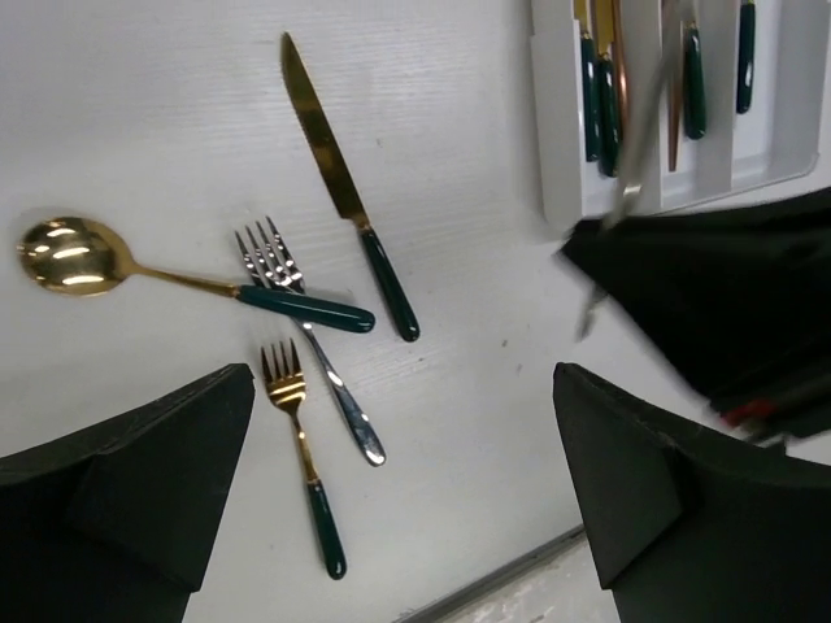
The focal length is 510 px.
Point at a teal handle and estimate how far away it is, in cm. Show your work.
Location: (333, 314)
Edge pixels: (240, 293), (374, 324)
Span in pixels = sqrt((374 - 240)^2 + (324 - 293)^2) = 138 px
Actual span ≈ 8.1 cm
Depth = focal length * actual span / span in pixels = 510 * 8.1 / 138 = 29.9 cm
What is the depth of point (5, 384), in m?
0.256
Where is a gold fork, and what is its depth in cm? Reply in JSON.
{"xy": [283, 383], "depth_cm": 31.7}
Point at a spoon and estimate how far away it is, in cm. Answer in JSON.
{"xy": [73, 256], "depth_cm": 24.5}
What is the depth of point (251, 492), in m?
0.328
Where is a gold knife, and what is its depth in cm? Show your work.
Location: (330, 161)
Edge pixels: (281, 51), (410, 340)
Span in pixels = sqrt((410 - 281)^2 + (340 - 51)^2) = 316 px
Actual span ≈ 18.7 cm
Depth = focal length * actual span / span in pixels = 510 * 18.7 / 316 = 30.2 cm
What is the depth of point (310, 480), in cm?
33.9
